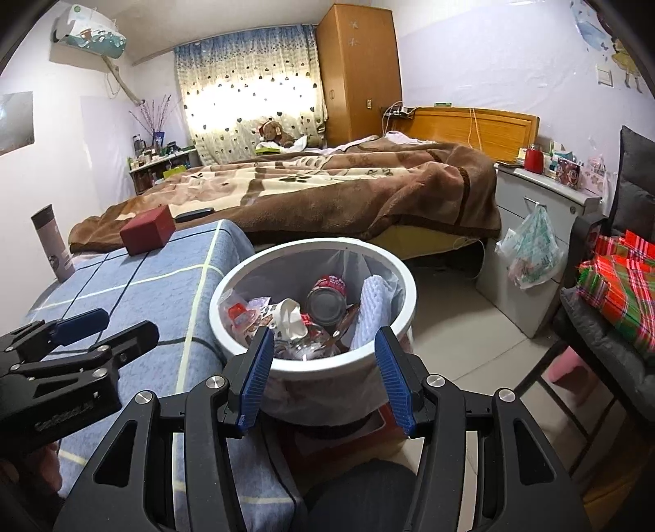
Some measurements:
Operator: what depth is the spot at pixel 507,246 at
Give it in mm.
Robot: The picture puts the spot at pixel 507,246 at a depth of 692 millimeters.
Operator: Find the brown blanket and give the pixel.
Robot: 328,192
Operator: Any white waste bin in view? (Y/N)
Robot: Y.
